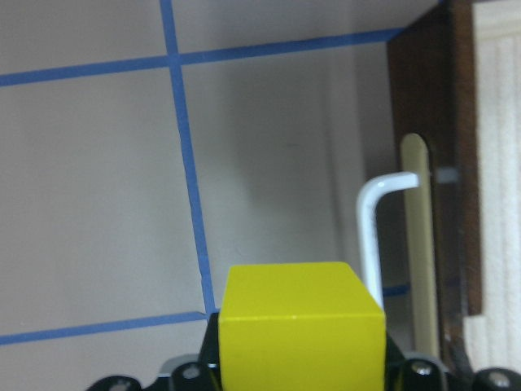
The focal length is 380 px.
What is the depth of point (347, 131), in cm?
34.8
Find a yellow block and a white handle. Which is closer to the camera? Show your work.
Yellow block: pixel (303, 326), depth ~ 11.2 cm
White handle: pixel (383, 185), depth ~ 20.3 cm
Depths: 11.2 < 20.3
Closer: yellow block
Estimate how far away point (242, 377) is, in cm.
11.5
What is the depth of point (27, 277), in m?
0.357
